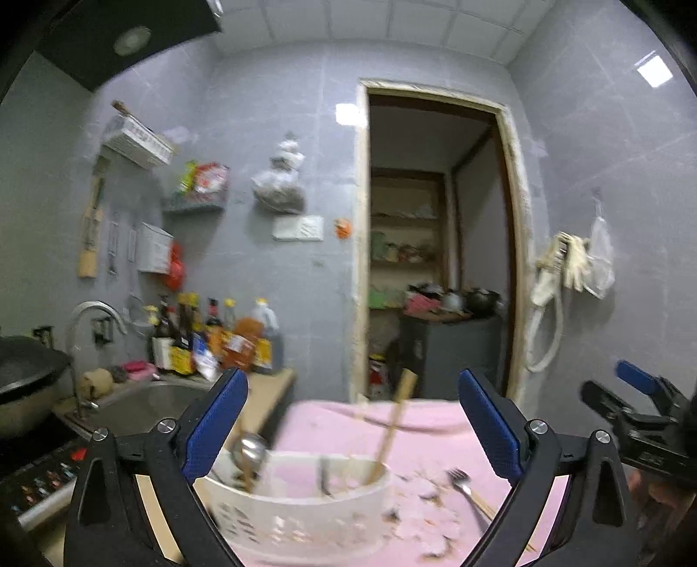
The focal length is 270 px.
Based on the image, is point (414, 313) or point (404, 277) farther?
point (404, 277)

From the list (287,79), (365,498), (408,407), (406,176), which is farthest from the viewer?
(406,176)

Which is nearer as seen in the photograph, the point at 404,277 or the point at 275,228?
the point at 275,228

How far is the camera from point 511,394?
3.264 ft

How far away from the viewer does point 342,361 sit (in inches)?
37.09

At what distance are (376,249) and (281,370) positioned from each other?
5.162 feet

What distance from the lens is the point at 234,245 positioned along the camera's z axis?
36.21 inches

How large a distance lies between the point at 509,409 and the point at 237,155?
45.53 inches

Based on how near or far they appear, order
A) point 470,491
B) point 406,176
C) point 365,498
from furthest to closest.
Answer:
point 406,176 > point 470,491 > point 365,498

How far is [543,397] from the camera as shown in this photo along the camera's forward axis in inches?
35.19

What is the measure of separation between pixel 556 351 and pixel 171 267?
1.562m

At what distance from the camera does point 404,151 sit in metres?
2.002

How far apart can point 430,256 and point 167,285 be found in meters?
2.015

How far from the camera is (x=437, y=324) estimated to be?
1.303 meters

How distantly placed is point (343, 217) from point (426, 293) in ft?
4.488

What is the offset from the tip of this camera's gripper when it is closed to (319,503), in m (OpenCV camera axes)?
(-0.025, 0.134, 0.037)

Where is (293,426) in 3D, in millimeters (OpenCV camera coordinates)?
(-117, 275, 500)

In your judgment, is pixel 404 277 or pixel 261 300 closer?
pixel 261 300

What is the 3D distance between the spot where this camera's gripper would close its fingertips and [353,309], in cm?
81.0

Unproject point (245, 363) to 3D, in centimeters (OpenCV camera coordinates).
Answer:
(-33.2, 21.7, 78.3)

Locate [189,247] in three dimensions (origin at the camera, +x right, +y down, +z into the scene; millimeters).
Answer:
(-641, -186, 916)

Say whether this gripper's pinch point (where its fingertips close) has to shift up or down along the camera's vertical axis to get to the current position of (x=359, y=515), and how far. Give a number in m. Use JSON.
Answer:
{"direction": "down", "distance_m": 0.161}

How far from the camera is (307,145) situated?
0.922 m

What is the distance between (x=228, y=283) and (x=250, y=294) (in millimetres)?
101

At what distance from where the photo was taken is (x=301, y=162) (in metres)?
0.921

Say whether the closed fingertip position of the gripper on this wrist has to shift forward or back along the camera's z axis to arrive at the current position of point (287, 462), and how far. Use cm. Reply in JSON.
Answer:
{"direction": "forward", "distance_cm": 10.7}

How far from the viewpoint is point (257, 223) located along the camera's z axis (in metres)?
0.921
